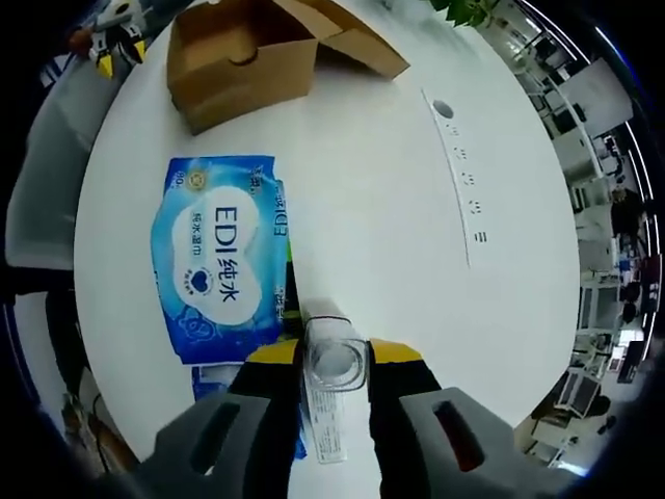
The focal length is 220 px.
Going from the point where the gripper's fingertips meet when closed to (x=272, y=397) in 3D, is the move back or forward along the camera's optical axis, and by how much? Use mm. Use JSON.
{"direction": "back", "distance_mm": 68}

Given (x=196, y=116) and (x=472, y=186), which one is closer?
(x=196, y=116)

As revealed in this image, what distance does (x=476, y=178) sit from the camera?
0.263m

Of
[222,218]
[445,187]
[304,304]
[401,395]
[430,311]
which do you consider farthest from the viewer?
[445,187]

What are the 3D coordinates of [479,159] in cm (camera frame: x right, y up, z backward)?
(23.1, 13.7, -27.2)

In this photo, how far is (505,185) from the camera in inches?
10.95

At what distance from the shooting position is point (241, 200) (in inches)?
6.33

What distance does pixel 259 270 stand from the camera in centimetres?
16.3

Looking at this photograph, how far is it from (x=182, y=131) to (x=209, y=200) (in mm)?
147

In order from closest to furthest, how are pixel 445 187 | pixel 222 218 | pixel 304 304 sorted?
pixel 222 218, pixel 304 304, pixel 445 187

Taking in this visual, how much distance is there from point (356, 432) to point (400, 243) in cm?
23.5

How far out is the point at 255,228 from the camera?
16.4 cm

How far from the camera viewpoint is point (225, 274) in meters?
0.152

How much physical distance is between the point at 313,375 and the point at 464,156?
33.3 cm

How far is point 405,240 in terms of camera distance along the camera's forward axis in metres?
0.228

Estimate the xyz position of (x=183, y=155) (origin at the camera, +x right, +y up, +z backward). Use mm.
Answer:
(-174, 105, -194)

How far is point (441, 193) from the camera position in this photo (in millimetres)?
245

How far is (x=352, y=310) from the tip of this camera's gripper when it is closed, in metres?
0.082

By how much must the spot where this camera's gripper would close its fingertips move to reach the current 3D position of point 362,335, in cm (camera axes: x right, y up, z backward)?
(1.7, -3.5, -8.0)

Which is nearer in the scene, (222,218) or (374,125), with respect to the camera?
(222,218)

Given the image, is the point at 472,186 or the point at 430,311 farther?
the point at 472,186

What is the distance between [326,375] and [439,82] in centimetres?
45.6

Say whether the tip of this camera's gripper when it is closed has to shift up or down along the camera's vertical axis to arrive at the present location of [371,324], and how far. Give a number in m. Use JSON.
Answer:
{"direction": "down", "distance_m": 0.025}

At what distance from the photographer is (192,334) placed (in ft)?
0.464

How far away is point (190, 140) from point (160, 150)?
0.152ft

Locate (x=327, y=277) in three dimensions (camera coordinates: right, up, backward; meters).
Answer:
(-0.006, -0.030, -0.209)

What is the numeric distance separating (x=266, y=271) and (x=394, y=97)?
289mm
